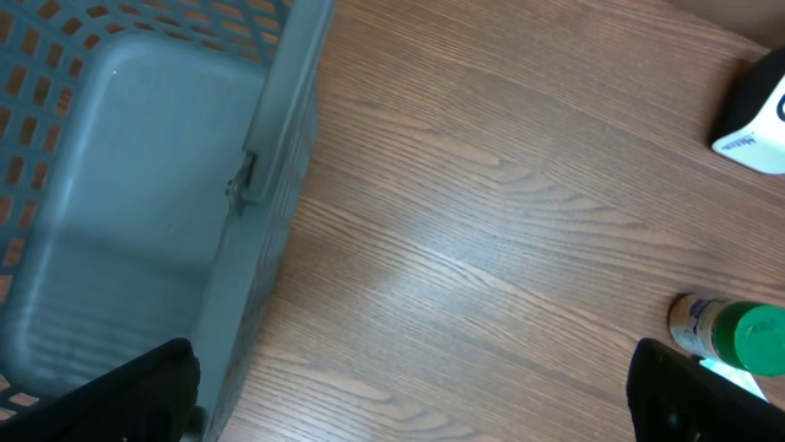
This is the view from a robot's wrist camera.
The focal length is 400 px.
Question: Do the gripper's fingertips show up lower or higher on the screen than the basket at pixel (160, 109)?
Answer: The gripper's fingertips are lower in the image.

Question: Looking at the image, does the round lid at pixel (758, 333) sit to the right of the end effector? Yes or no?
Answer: yes

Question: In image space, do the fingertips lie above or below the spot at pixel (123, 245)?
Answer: In the frame, the fingertips are below the spot at pixel (123, 245).

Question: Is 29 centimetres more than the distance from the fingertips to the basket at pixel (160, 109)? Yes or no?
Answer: no

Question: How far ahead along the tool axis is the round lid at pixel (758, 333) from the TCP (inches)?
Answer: Still 8.4 inches.

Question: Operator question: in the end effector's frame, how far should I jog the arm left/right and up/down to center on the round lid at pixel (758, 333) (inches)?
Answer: Shift 13.3 inches to the right and 7.1 inches down.

